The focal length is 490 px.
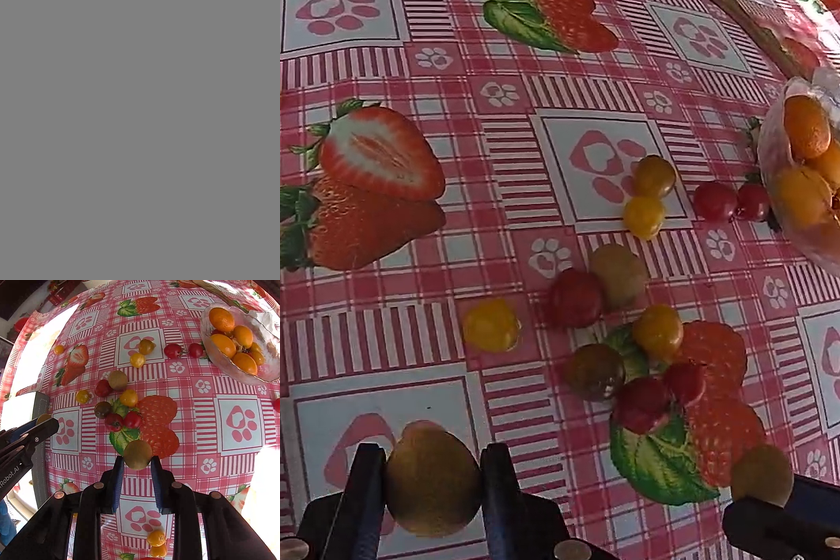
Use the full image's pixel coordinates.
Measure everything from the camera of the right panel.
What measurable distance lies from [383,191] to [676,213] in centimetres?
14.2

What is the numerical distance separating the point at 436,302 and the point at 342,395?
0.051m

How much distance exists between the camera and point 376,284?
17.6 centimetres

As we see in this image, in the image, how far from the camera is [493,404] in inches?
6.93

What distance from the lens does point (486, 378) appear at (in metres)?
0.179

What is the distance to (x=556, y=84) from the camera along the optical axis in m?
0.253

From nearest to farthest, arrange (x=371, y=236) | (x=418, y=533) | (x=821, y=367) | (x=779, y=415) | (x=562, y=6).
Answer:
(x=418, y=533), (x=371, y=236), (x=779, y=415), (x=821, y=367), (x=562, y=6)

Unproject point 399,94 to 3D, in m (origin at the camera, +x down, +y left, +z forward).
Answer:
(-0.092, 0.073, 0.216)

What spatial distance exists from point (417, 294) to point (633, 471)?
0.111 metres

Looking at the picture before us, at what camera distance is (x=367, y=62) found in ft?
0.714

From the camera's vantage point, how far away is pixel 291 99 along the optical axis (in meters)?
0.198

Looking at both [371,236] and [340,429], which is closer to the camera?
[340,429]

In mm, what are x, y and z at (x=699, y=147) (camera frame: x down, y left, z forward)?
(-77, -84, 273)

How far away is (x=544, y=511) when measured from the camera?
0.088m

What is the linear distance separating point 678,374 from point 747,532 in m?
0.069

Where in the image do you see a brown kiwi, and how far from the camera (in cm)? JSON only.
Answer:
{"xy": [433, 483], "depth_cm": 9.9}

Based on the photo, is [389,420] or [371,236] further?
[371,236]

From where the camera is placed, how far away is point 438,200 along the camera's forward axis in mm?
201
